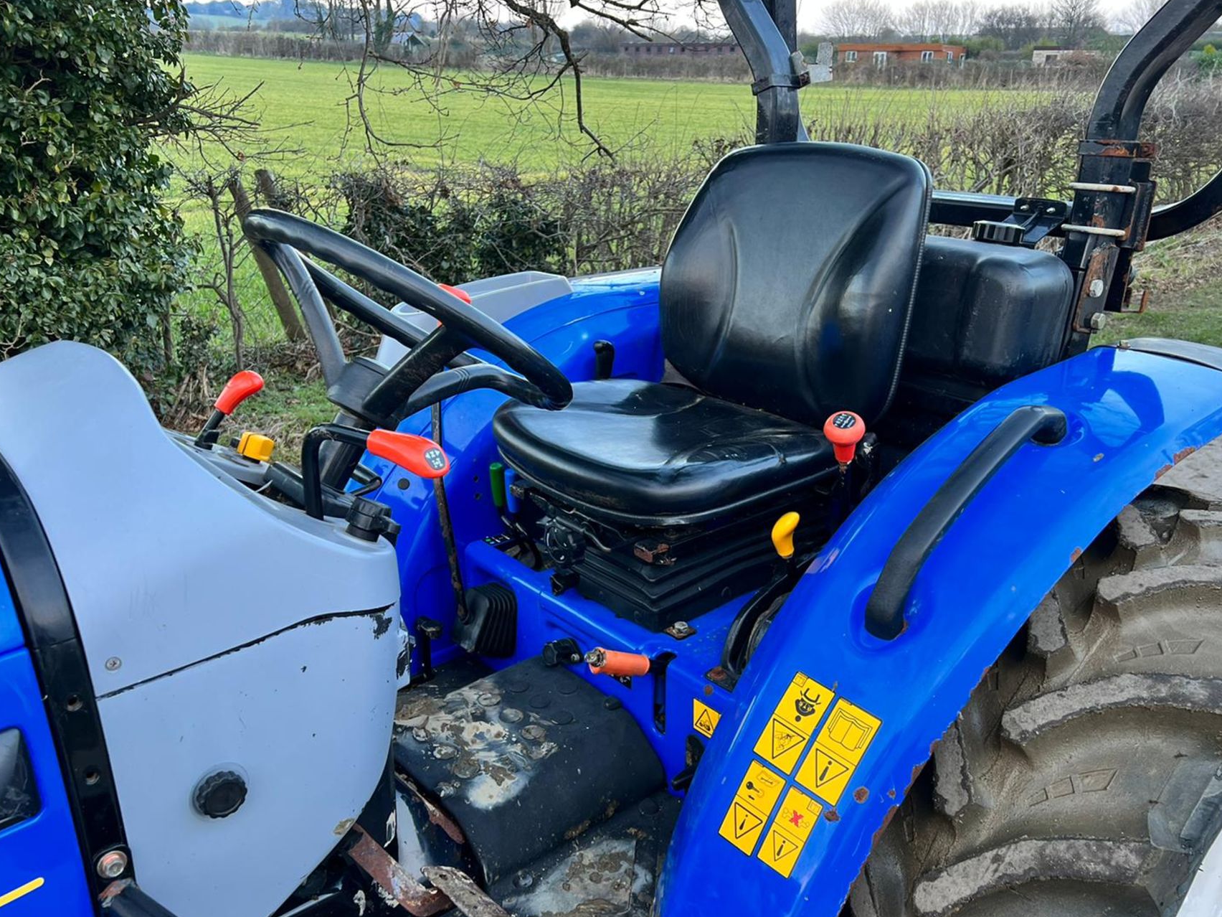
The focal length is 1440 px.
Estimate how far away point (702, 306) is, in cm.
226.4
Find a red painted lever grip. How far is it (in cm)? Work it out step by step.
Position in the image: (409, 453)
Endpoints: (369, 438), (450, 468)
Span in the image = √((450 − 369)² + (468 − 438)²) = 86 px
Physical span ≈ 8.9 cm
Depth = focal length × physical span ÷ span in the image = 1440 × 8.9 ÷ 86 = 149.0 cm
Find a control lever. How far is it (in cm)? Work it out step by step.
Position in the image: (373, 444)
Endpoints: (303, 463), (441, 448)
Span in the image = √((441 − 303)² + (463 − 448)²) = 139 px
Physical span ≈ 14.3 cm
Depth = focal length × physical span ÷ span in the image = 1440 × 14.3 ÷ 139 = 148.1 cm
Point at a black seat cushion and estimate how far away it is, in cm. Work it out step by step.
Position in the image: (660, 453)
Endpoints: (498, 441), (833, 463)
Span in the image = √((833 − 498)² + (463 − 441)²) = 336 px
Physical span ≈ 46.0 cm
Depth = focal length × physical span ÷ span in the image = 1440 × 46.0 ÷ 336 = 197.1 cm
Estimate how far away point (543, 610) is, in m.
2.059
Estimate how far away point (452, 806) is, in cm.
175.9
